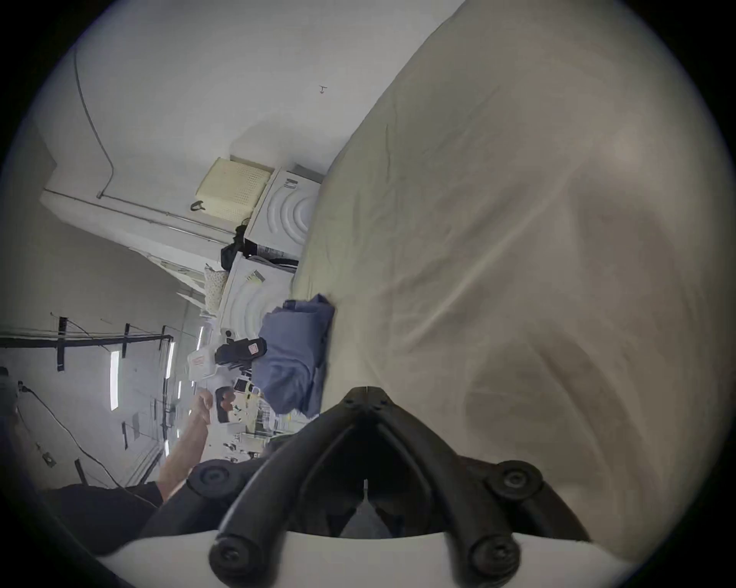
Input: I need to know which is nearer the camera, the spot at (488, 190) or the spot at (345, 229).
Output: The spot at (488, 190)
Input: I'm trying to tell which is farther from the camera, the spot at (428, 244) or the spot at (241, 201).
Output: The spot at (241, 201)
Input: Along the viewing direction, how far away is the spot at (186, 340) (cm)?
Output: 362.0 centimeters
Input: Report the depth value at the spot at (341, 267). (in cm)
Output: 33.7 centimeters
